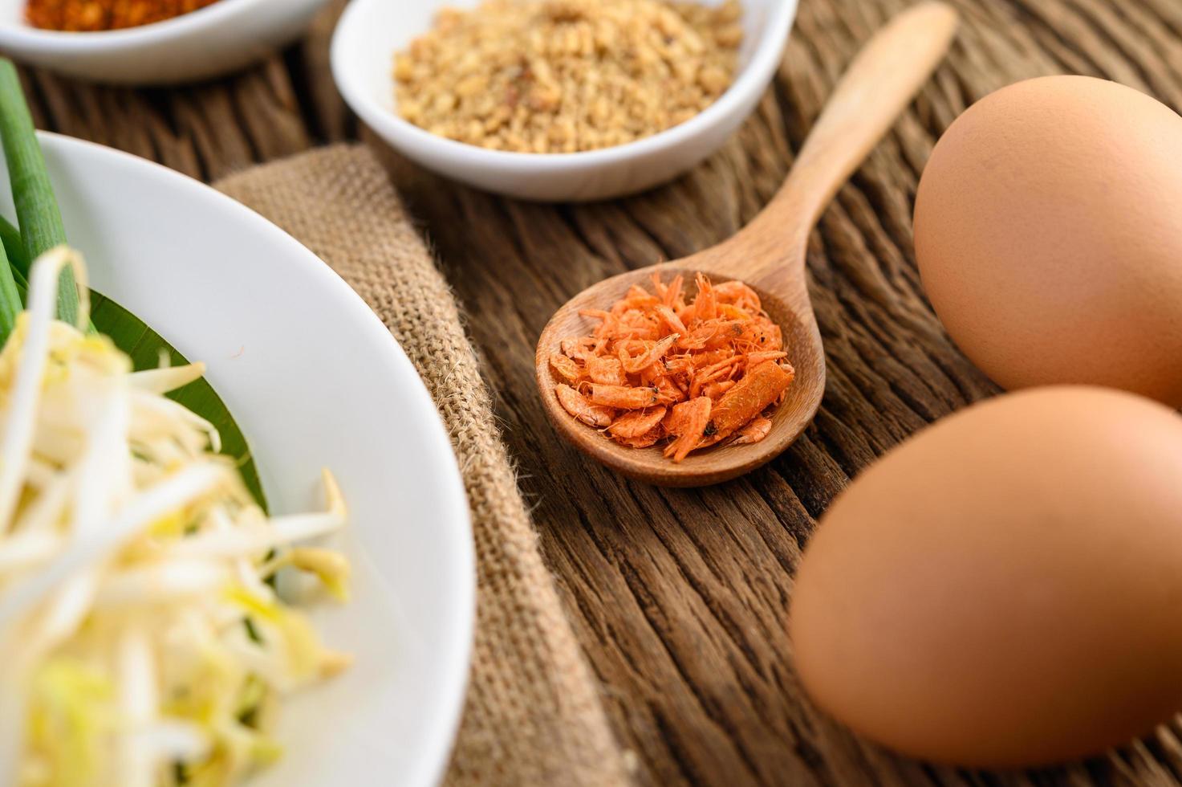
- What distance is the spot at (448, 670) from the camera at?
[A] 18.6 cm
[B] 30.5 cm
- A
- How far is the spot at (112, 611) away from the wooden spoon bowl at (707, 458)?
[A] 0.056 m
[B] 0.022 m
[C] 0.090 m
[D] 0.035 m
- C
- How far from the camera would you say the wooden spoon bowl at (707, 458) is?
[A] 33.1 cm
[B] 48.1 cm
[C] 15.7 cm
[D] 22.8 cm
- D
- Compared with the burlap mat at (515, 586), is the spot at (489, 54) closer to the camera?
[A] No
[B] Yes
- A
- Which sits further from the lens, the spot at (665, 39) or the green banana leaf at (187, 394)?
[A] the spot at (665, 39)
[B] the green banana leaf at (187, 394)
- A
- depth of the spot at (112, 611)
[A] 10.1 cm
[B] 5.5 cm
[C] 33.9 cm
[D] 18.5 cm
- D
